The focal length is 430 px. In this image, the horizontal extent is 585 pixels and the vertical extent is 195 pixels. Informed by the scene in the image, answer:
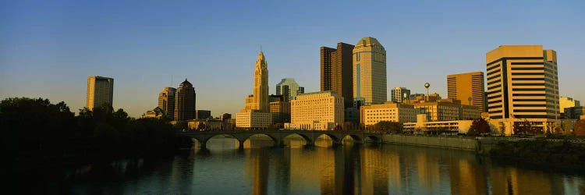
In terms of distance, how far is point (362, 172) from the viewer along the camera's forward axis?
68.6m

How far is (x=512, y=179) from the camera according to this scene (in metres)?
58.2

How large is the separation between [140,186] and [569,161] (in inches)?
2630

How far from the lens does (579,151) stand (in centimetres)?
7150

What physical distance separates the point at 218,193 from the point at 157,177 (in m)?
15.7

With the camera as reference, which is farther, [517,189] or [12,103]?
[12,103]

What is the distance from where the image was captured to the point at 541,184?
5412 cm

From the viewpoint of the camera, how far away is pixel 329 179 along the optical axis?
61500 millimetres

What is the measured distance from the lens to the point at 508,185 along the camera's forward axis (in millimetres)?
53875

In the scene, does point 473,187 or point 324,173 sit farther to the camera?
point 324,173

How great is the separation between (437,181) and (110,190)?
137ft

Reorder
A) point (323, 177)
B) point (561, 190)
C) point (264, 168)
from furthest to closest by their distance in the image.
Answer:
point (264, 168) → point (323, 177) → point (561, 190)

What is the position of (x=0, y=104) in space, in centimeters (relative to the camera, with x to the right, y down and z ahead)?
(-4829, 122, 7119)

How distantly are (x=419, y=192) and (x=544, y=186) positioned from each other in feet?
54.0

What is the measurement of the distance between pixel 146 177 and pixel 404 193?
118 feet

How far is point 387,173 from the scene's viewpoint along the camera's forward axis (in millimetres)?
67000

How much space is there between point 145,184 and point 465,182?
41818 millimetres

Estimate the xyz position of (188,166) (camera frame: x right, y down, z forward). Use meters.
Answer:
(-18.42, 12.21, 76.19)

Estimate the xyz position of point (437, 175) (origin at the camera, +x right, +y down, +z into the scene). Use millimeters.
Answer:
(21618, 11650, 64000)

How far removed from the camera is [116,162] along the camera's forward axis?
260 feet

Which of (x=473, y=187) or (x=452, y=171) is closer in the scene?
(x=473, y=187)

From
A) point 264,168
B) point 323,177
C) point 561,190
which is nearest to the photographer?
point 561,190

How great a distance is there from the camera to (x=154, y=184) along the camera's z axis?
182ft
